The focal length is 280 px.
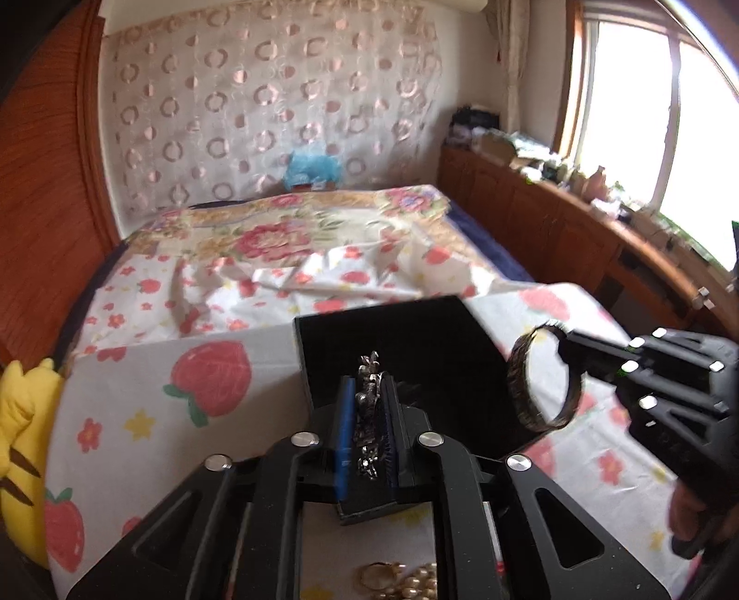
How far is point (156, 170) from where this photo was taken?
131.7 cm

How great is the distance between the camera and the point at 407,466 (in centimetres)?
6.6

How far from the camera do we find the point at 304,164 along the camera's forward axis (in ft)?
5.54

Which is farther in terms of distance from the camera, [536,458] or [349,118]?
[349,118]

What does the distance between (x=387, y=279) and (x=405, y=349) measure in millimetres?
561

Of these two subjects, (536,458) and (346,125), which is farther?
(346,125)

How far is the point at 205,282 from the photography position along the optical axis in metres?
0.69

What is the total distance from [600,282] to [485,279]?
827 millimetres

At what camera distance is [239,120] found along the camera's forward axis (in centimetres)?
134.6

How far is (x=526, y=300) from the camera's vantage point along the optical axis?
1.029ft

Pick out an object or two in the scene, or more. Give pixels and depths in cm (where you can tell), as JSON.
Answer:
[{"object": "silver chain bracelet", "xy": [370, 406]}, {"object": "gold ring", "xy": [379, 575]}, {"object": "open black jewelry box", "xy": [416, 323], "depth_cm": 21.3}, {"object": "yellow plush", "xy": [19, 439]}, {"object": "bangle", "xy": [520, 383]}]

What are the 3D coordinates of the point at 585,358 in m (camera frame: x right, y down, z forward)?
(0.117, 0.024, 0.119)

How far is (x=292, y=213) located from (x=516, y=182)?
3.994 feet

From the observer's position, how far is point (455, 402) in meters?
0.20

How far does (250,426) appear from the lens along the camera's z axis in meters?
0.18

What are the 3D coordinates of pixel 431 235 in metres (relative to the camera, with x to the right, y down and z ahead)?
(0.238, -0.303, 1.044)

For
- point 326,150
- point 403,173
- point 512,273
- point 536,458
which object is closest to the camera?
point 536,458

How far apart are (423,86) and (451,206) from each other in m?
1.10
